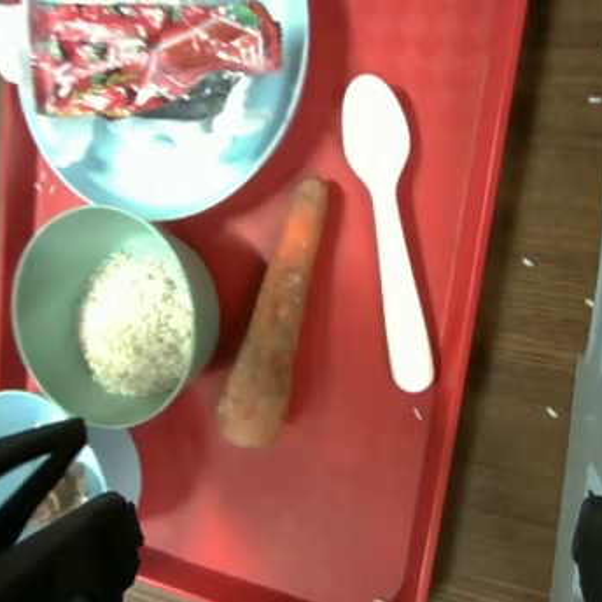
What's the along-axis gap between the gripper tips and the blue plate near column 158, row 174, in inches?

For the fingertips to be even with the blue plate near column 158, row 174, the arm must advance 9.9 in.

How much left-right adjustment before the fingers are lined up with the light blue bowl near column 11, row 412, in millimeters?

Measured sideways from the fingers, the position of the light blue bowl near column 11, row 412 is 207 mm to the left.

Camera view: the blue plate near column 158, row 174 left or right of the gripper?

To center on the blue plate near column 158, row 174, the arm must translate left.

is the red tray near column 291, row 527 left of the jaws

Yes.

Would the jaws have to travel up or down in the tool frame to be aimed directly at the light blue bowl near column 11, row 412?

In the end effector's frame, pointing straight at the light blue bowl near column 11, row 412 requires the gripper to move down.

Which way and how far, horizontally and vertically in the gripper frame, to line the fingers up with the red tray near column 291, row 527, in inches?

Aligning the claw with the red tray near column 291, row 527 in the gripper's frame takes 1.5 in to the left and 7.1 in down.

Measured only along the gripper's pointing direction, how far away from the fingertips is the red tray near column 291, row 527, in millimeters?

The axial distance from the jaws to the red tray near column 291, row 527 is 178 mm.

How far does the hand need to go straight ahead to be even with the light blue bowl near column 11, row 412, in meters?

The axial distance from the jaws to the light blue bowl near column 11, row 412 is 0.211 m.

